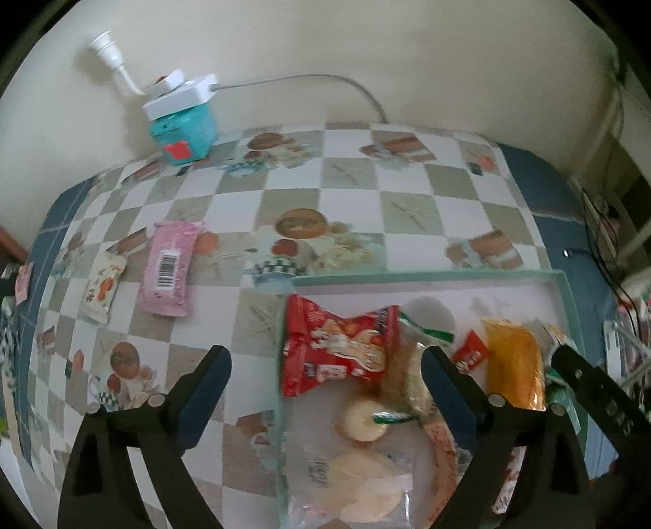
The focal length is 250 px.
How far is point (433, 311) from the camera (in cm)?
20.0
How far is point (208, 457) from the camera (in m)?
0.154
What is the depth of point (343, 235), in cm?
23.9
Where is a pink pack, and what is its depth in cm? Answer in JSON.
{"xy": [161, 294], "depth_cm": 19.0}
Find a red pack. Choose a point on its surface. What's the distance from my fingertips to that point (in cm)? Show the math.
Where the fingertips would meet: at (323, 344), depth ~ 13.1 cm
Red pack: at (326, 346), depth ~ 15.6 cm
Forward = object depth - fingertip depth = 15.6 - 13.1 = 2.5 cm
Right of the fingertips ~ 0.2 cm
Down from the fingertips ~ 0.8 cm
Distance = sqrt(forward**2 + right**2 + down**2) = sqrt(2.5**2 + 0.2**2 + 0.8**2) = 2.6 cm
